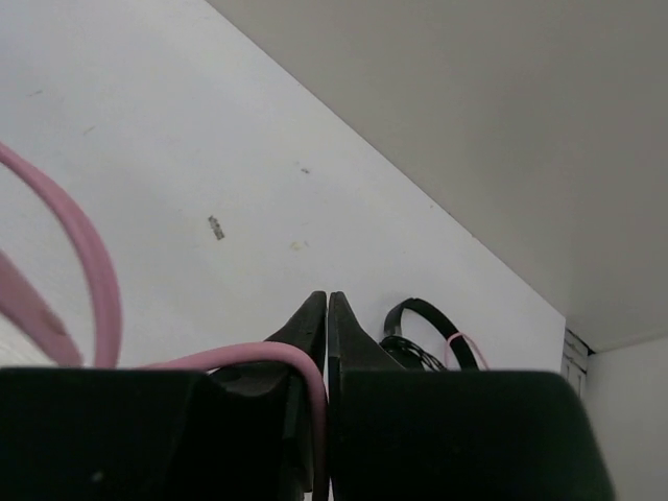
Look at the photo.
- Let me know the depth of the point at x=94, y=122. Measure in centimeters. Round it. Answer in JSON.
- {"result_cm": 46}
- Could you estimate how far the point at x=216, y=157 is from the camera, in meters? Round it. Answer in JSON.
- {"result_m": 0.52}
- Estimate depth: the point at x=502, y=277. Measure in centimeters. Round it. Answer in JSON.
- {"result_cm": 70}
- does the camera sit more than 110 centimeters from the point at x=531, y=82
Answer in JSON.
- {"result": false}
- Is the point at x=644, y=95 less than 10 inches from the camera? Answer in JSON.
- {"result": false}
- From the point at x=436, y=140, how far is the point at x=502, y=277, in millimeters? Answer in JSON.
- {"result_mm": 263}
